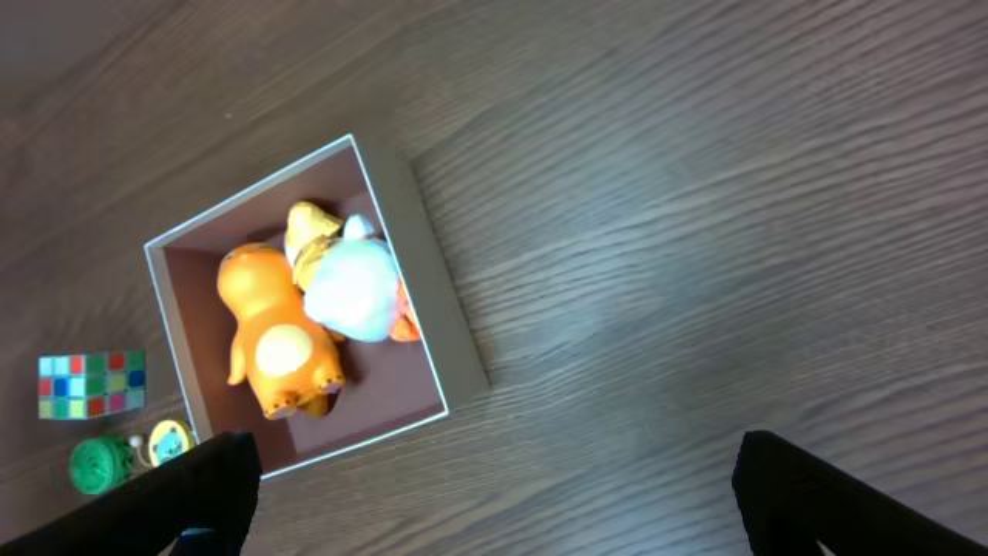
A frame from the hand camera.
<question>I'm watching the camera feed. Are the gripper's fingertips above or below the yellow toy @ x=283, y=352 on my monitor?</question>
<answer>below</answer>
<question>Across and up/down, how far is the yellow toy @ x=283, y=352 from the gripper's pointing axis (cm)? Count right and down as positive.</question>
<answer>(-15.4, 13.3)</answer>
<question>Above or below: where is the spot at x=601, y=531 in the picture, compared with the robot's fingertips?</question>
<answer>below</answer>
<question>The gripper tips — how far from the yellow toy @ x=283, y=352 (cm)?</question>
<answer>31.4</answer>
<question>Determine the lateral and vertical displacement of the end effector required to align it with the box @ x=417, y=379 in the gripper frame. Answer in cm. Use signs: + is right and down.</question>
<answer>(-6.0, 17.3)</answer>
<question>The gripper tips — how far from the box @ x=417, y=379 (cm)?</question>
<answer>32.0</answer>
